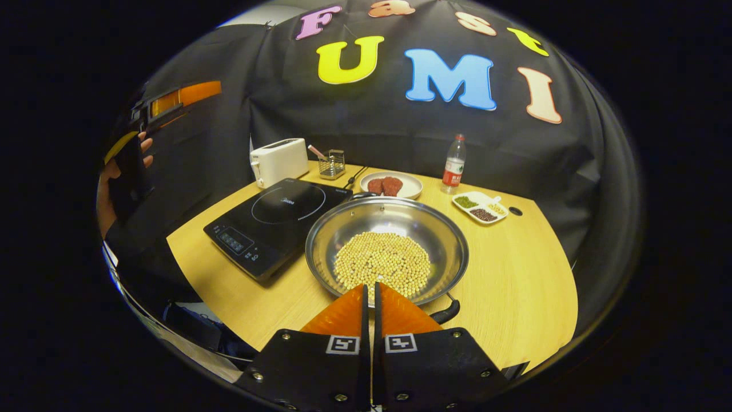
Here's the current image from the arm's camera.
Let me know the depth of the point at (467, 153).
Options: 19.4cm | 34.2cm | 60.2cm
60.2cm
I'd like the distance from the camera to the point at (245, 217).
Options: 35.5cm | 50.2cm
35.5cm
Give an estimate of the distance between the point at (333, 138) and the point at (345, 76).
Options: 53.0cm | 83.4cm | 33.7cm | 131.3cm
33.7cm
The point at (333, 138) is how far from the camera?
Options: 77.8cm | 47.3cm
77.8cm
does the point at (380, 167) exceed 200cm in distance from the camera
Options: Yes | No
No
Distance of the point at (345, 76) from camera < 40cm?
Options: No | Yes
No
